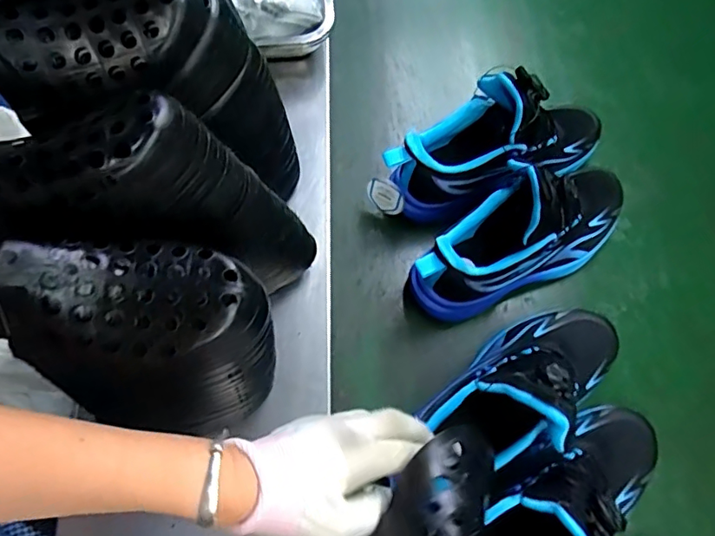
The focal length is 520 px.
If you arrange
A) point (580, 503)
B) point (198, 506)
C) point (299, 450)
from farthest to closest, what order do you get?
point (580, 503) > point (299, 450) > point (198, 506)

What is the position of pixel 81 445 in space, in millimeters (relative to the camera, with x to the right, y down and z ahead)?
(-147, 95, 277)

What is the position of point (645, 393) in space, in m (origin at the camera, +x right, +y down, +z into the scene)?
(0.287, 0.125, 0.519)

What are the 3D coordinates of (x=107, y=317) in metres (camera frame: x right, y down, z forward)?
(-0.149, 0.030, 0.310)

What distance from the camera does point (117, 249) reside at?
0.325 m

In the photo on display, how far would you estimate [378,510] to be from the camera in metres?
0.337

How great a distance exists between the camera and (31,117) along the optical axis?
39.6 cm

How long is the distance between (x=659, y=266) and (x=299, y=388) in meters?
0.422

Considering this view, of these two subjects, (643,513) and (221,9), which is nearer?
(221,9)

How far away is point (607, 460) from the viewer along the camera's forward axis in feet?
1.505

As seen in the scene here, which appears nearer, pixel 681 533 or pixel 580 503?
pixel 580 503

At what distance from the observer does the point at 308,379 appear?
0.499 m

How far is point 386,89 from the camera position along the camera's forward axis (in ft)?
2.231

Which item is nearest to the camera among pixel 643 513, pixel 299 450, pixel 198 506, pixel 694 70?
pixel 198 506

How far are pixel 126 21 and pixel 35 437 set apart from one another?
0.274 m

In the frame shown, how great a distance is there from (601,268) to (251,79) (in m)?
0.421

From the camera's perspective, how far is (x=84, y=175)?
309mm

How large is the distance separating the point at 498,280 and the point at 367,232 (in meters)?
0.167

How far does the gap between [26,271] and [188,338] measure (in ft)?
0.318

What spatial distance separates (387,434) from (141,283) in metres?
0.191

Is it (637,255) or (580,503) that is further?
(637,255)

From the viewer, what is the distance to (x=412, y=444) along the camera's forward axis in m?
0.367

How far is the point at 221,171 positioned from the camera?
357 millimetres
